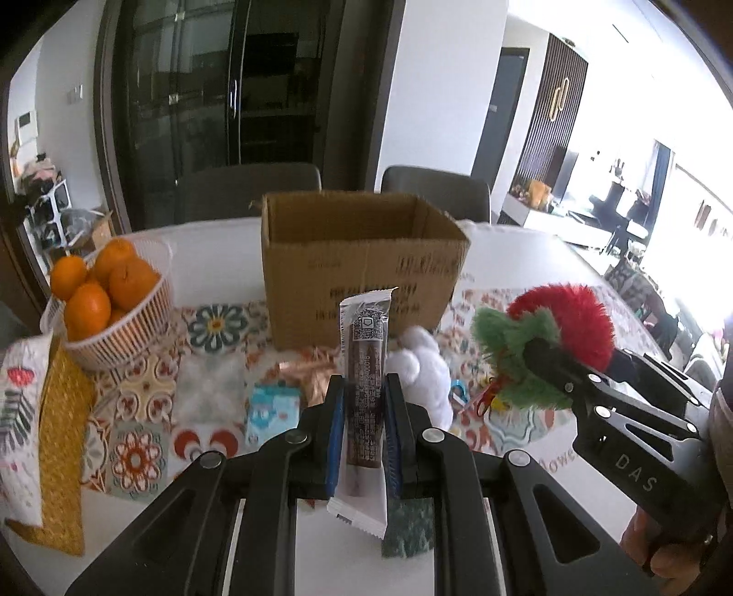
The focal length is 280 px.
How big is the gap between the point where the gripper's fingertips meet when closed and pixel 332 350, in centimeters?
23.7

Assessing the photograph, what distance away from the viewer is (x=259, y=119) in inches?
94.36

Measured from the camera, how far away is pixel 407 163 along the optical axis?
1.384m

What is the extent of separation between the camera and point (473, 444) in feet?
0.943

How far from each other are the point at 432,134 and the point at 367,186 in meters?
0.474

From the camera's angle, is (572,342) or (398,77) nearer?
(572,342)

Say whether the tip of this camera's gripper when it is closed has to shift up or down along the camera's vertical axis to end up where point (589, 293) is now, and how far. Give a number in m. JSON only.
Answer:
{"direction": "up", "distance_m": 0.046}

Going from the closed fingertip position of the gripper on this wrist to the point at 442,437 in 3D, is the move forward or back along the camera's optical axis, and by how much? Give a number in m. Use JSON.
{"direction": "back", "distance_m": 0.054}

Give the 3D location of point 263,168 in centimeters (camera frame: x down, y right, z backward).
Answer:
(-33.8, -23.5, -57.1)

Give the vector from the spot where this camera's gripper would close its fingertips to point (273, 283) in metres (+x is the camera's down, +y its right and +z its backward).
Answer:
(-0.064, -0.089, -0.142)

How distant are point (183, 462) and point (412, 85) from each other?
1.602 metres

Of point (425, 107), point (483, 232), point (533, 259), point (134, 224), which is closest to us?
point (533, 259)

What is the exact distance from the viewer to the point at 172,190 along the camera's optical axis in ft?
4.053

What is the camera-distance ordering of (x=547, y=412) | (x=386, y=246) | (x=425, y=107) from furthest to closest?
(x=425, y=107) → (x=547, y=412) → (x=386, y=246)

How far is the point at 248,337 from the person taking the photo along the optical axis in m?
0.360

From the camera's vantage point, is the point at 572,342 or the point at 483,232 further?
the point at 483,232

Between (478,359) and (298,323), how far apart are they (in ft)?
0.839

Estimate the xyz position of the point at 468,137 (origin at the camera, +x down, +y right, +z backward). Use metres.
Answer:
(-1.004, 0.605, -1.314)

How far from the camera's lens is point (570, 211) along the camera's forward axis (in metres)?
2.586

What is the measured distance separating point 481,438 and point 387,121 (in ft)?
4.685

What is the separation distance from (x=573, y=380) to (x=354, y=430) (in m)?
0.102

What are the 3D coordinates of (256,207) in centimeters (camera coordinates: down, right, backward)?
(-24.6, -25.2, -60.3)

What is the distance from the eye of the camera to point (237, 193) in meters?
0.578

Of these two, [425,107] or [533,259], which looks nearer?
[533,259]

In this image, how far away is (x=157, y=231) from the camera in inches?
20.94

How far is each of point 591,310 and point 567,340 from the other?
0.086ft

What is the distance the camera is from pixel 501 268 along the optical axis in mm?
583
